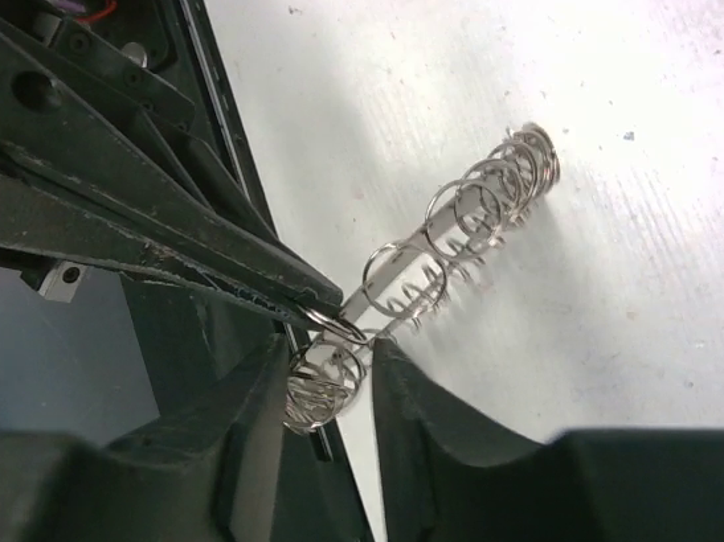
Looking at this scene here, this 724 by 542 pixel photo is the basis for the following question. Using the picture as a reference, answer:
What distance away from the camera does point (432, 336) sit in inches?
12.76

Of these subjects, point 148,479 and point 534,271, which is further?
point 534,271

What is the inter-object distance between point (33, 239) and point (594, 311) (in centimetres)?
26.7

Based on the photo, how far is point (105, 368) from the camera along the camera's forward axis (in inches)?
17.48

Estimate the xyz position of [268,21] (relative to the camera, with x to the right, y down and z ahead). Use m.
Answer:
(-0.066, -0.174, 0.364)

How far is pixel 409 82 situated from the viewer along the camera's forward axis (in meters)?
0.324

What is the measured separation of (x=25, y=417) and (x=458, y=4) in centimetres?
52.5

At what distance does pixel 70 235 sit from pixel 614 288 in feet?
0.863

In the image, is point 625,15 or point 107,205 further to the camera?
point 625,15

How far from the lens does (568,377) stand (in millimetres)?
293

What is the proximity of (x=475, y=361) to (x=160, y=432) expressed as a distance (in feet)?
0.844

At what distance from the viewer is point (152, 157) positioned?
5.49 inches

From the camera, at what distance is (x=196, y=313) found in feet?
1.308

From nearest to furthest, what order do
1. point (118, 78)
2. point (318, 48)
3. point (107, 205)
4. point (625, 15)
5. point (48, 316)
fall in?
point (107, 205)
point (118, 78)
point (625, 15)
point (318, 48)
point (48, 316)

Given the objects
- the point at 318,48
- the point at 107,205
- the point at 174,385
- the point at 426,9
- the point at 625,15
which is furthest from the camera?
the point at 174,385

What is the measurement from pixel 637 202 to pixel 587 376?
96mm

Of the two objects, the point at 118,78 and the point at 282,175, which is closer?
the point at 118,78

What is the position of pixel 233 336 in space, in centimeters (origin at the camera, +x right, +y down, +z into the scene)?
(-9.6, 4.9, 38.5)

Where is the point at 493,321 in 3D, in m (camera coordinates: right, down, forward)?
(0.077, 0.030, 0.309)

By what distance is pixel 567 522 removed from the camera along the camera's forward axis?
0.101ft

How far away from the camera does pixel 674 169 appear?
27.0 centimetres

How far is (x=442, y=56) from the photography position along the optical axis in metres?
0.315

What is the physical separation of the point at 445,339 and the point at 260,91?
0.214 metres
